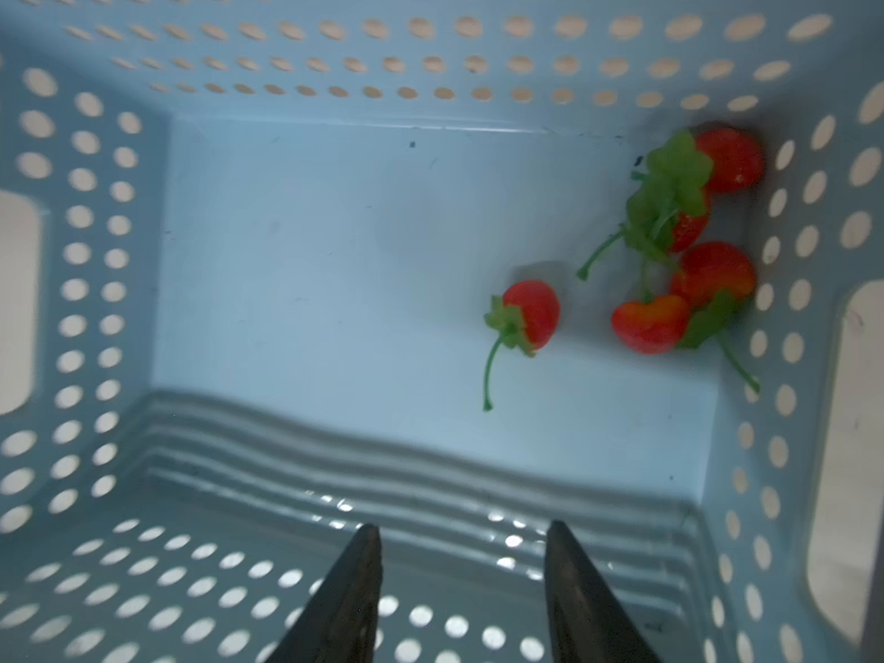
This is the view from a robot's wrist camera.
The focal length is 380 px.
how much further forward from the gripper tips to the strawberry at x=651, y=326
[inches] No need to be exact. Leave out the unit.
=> 3
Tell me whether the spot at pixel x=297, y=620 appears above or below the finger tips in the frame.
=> below
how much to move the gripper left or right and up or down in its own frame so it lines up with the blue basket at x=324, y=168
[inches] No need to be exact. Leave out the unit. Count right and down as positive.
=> (-2, -3)
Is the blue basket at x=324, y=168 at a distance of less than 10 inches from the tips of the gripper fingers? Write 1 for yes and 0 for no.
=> 1
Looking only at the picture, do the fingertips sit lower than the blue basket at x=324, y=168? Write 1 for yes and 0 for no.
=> 1
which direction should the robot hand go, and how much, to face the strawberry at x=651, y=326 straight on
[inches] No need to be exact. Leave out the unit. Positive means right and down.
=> (3, -1)
